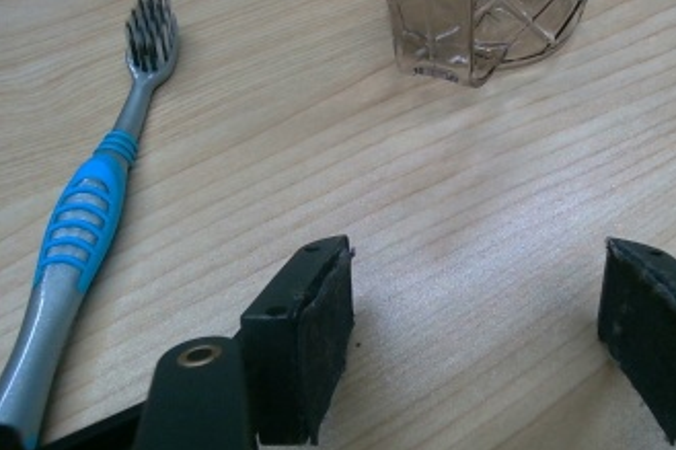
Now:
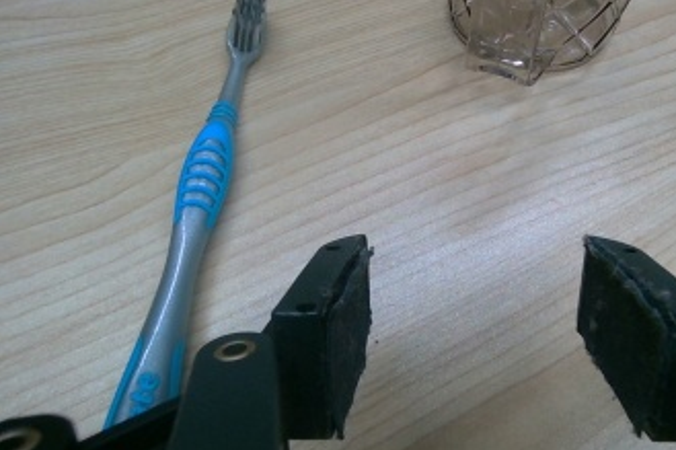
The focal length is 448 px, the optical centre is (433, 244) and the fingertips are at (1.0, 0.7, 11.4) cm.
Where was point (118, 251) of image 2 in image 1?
out of view
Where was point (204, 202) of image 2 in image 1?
[75, 257]
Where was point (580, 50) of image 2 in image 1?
[540, 41]
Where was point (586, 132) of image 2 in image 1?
[551, 137]
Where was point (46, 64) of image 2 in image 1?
out of view
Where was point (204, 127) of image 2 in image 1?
[83, 165]
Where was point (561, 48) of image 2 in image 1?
[515, 40]
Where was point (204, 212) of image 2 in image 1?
[75, 270]
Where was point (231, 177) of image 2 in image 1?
[118, 223]
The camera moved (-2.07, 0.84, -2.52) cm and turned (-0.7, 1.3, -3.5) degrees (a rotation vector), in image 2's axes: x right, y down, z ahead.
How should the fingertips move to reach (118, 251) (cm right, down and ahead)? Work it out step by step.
In image 1: out of view, so can't triangulate
Estimated depth ≈ 12.9 cm
Right of the camera = (x - centre x) × depth / focal length = (118 - 433) × 12.9 / 448 = -9.1 cm
Down from the camera = (y - centre y) × depth / focal length = (251 - 244) × 12.9 / 448 = 0.2 cm
Offset = (right, down, depth) - fingertips = (-9.1, 0.2, 12.9) - (1.0, 0.7, 11.4) = (-10.1, -0.5, 1.5) cm
Between the fingers? no
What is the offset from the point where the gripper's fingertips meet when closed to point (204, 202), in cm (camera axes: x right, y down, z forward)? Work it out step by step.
In image 1: (75, 257)
Lens distortion: small
With the camera's turn undone = (75, 257) rotated by (0.7, -1.3, 3.5) degrees = (58, 229)
Disparity in x = 58 - 204 = -146 px
Pixels from centre = 58 - 433 = -375 px
Depth = (focal length × move right - pixels from centre × move ahead) / disparity = (448 × (-2.07) - (-375) × (-2.52)) / (-146) = (-927.36 - 945) / (-146) = -1872.36 / (-146) = 12.8 cm
Right of the camera = (x - centre x) × depth / focal length = (204 - 433) × 12.8 / 448 = -6.5 cm
Down from the camera = (y - centre y) × depth / focal length = (202 - 244) × 12.8 / 448 = -1.2 cm
Offset = (right, down, depth) - fingertips = (-6.5, -1.2, 12.8) - (1.0, 0.7, 11.4) = (-7.5, -1.9, 1.4) cm
Between the fingers? no
